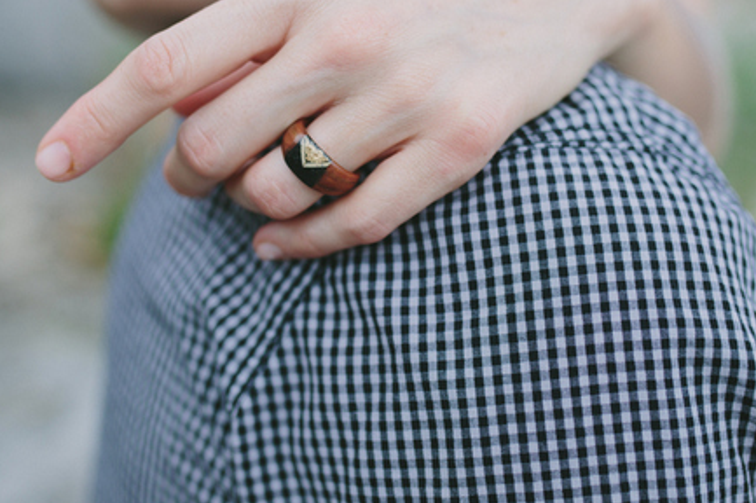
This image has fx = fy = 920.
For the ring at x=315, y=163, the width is 0.3 inches.
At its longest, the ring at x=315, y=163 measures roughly 0.8 inches.
